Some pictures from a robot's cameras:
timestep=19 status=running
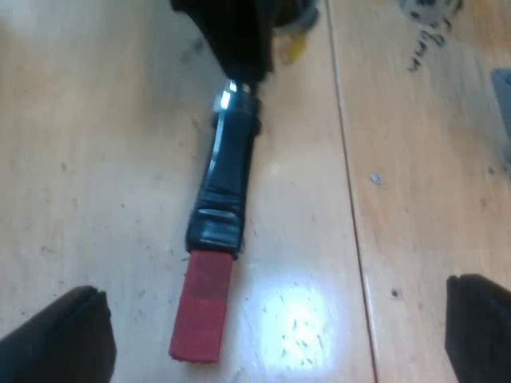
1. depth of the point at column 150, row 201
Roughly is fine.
Approx. 12 inches.
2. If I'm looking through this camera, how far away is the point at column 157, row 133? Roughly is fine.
Approx. 12 inches.
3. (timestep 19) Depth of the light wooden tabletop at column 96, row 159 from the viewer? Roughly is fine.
Approx. 12 inches.
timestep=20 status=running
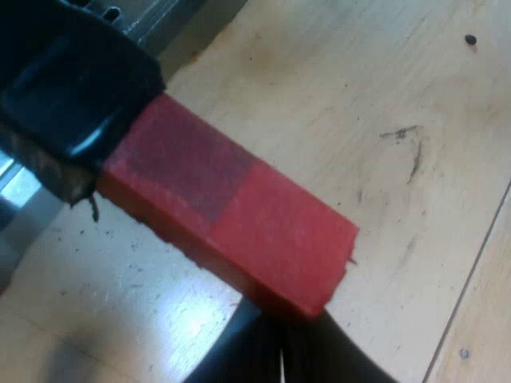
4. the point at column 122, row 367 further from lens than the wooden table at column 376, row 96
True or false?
False.
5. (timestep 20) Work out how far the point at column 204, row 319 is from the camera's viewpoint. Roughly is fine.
Approx. 11 inches.
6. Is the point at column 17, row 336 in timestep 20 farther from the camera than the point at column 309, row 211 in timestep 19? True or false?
False.
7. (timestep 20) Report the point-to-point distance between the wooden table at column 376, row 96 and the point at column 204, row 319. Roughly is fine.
Approx. 8 inches.
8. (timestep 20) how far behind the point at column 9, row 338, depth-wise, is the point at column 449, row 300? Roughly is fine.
Approx. 3 inches.
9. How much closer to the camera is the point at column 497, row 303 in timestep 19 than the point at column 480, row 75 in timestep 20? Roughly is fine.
12 inches.
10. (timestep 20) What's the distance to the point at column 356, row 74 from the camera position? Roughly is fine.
Approx. 14 inches.
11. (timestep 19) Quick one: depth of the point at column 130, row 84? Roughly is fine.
Approx. 13 inches.
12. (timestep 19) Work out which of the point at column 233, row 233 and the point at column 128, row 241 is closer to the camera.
The point at column 233, row 233.
